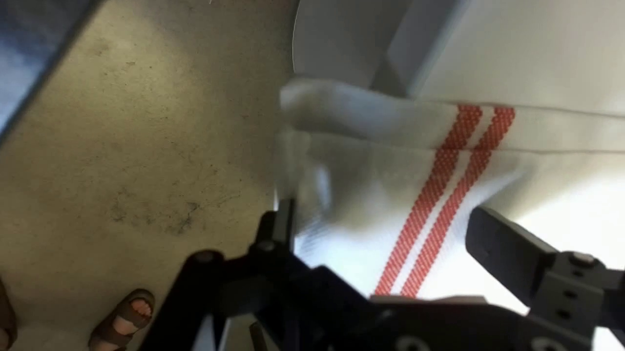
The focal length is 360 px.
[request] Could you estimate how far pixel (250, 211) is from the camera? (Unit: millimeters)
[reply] 1117 mm.
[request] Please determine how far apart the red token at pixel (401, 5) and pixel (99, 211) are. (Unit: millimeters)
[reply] Not in frame.
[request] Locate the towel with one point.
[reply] (361, 243)
